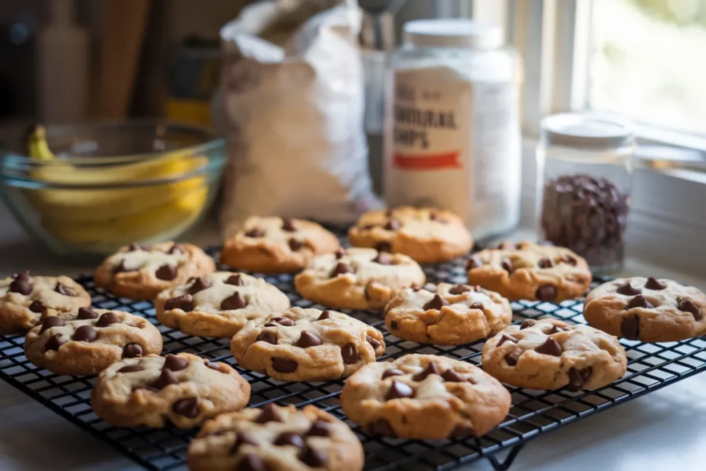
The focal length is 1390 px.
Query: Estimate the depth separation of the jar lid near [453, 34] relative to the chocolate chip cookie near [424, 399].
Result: about 24.4 cm
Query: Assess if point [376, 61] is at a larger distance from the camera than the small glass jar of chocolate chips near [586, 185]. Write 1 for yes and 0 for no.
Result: 1
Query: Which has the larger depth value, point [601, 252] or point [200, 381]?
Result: point [601, 252]
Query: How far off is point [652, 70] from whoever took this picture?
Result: about 101.4 cm
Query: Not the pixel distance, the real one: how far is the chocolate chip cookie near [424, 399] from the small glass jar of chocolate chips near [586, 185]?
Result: about 27.4 cm
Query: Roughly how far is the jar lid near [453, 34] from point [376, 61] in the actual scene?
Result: about 12.8 cm
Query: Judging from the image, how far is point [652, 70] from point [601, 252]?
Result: about 15.0 cm
